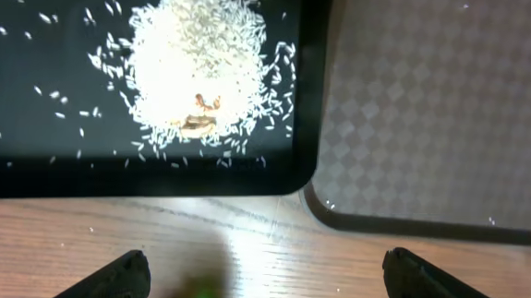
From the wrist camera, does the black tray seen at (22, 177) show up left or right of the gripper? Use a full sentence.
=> The black tray seen at (22, 177) is positioned to the gripper's left.
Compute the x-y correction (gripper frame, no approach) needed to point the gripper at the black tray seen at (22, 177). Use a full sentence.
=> The in-plane displacement from the gripper axis to the black tray seen at (22, 177) amounts to 18.0 centimeters to the left and 3.7 centimeters down.
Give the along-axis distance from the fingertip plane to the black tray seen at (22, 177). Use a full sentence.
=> The remaining forward travel before the fingers are even with the black tray seen at (22, 177) is 12.1 centimeters.
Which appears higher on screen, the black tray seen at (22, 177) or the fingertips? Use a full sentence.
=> The black tray seen at (22, 177) is higher in the photo.
